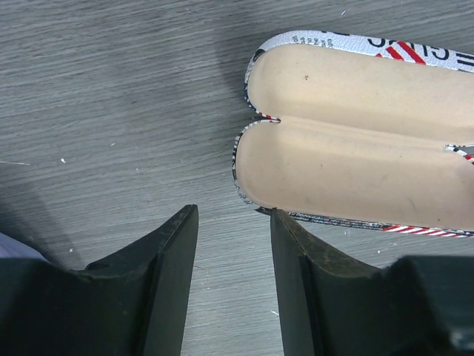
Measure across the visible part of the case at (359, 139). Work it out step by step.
True span ~ 9.6 cm
Endpoints: (349, 226), (372, 38)
Apparent span = sqrt((372 - 349)**2 + (226 - 38)**2) = 189 px
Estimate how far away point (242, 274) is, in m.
0.23
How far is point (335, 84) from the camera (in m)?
0.16
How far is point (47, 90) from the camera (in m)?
0.17
